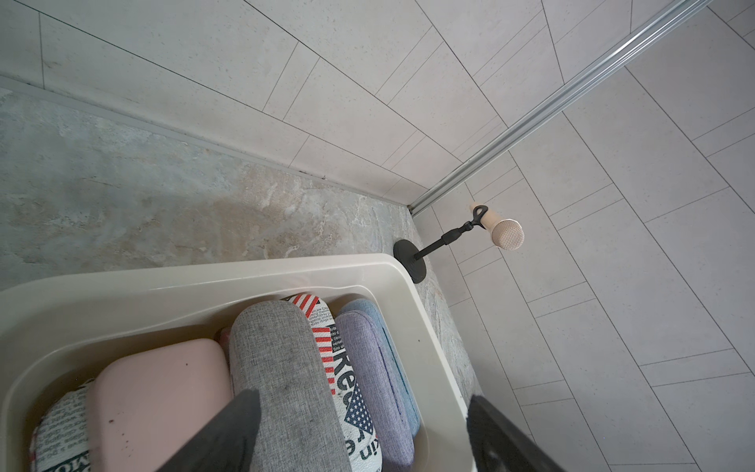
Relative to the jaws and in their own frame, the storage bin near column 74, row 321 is 14 cm to the left, 0 cm up and 4 cm forward.
